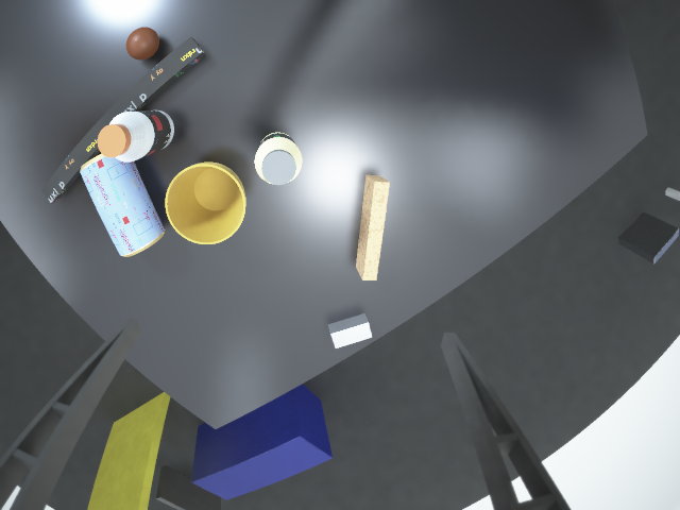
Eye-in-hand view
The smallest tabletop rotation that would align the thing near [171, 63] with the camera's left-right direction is 33°.
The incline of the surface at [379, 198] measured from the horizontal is 0°.
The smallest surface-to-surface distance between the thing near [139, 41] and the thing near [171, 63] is 0.014 m.
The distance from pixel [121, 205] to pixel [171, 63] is 0.169 m.
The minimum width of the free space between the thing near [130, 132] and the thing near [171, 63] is 0.007 m.
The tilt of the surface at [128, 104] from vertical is 90°.
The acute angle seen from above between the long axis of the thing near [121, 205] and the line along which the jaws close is 71°.
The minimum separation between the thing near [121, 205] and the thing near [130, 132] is 0.005 m.
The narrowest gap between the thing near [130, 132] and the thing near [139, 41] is 0.062 m.
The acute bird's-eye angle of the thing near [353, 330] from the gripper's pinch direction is 16°.
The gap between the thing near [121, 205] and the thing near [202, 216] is 0.035 m.
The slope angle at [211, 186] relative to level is 0°.
